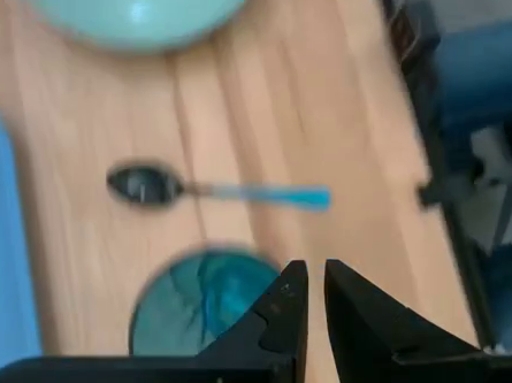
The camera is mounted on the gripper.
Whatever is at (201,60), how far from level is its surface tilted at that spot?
0 deg
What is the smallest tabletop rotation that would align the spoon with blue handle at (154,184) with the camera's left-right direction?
1 deg
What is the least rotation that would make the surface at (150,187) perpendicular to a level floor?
63 deg
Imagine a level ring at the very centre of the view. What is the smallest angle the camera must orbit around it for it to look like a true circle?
11 deg
